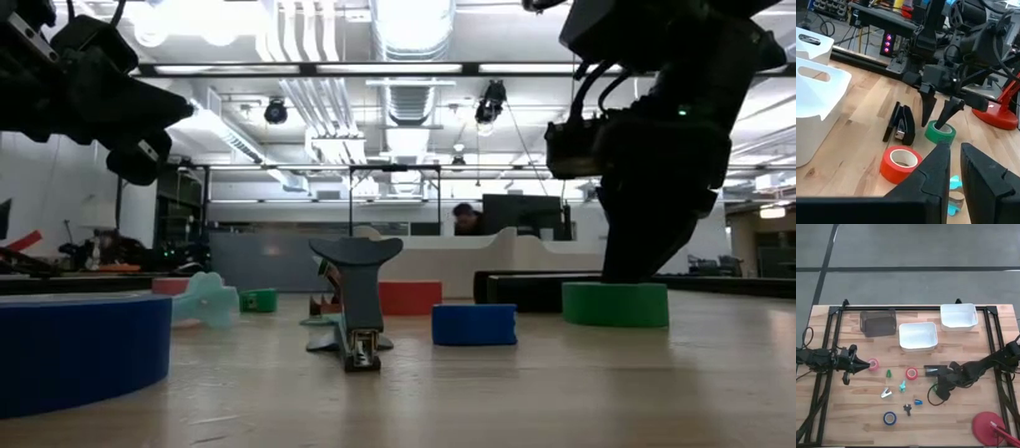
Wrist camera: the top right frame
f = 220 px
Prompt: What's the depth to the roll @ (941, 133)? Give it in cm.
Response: 43.0 cm

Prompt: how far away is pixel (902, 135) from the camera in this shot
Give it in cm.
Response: 40.2 cm

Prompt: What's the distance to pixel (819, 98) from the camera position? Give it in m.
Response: 0.438 m

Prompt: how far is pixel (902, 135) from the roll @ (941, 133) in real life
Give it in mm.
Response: 80 mm

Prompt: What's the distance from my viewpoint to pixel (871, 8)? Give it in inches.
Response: 41.8 in

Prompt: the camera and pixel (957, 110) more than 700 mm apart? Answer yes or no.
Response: no

